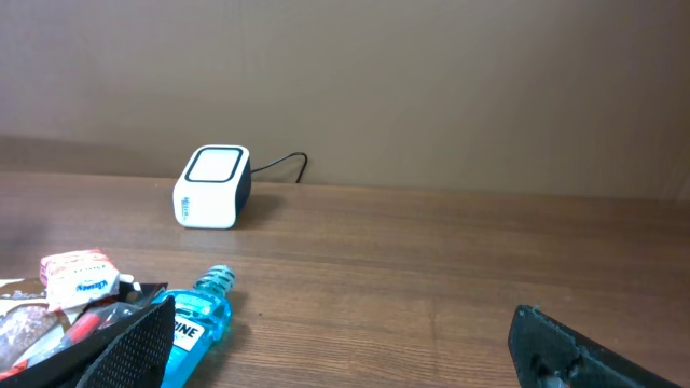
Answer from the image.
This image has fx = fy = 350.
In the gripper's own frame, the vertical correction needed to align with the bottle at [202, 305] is 0.145 metres down.
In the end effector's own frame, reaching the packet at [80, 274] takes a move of 0.245 metres left, 0.132 metres down and 0.188 metres forward.
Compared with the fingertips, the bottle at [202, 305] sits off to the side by 0.123 metres left.
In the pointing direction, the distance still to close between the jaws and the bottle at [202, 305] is 0.163 metres.
